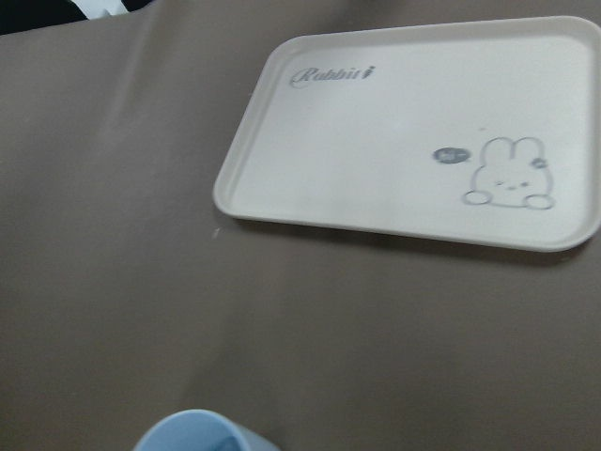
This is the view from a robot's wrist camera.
### What's the depth to the point at (129,383)? (Unit: millimetres)
352 mm.

### So how far is the point at (43,247) from the point at (122,300)? (Unit: millimetres)
139 mm.

### Can you measure the point at (337,100) to the point at (61,223)? (Unit: millimetres)
323 mm.

### Tell me the distance from the viewpoint to the point at (122,300). (Unit: millimetres)
395 mm.

### Could you estimate how much farther the point at (43,247) is from the camera than the point at (159,365)? (Unit: millimetres)
111 mm.

### Is the point at (220,334) nearer the camera than the point at (337,100), or is it the reverse?
The point at (220,334).

### I'm wondering how far the point at (159,365) is from the point at (220,334). (Unit: millimetres)
57 mm.

